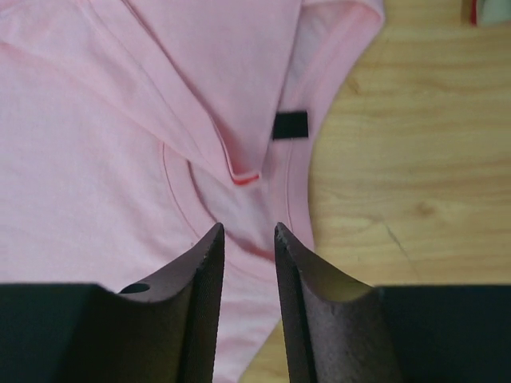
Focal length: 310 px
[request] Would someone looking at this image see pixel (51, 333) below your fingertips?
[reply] Yes
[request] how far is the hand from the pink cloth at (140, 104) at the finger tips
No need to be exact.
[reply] 11 centimeters
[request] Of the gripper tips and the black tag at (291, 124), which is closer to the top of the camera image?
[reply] The black tag at (291, 124)
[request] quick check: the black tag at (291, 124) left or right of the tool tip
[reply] Right
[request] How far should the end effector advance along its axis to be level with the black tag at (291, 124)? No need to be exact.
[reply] 7 centimeters
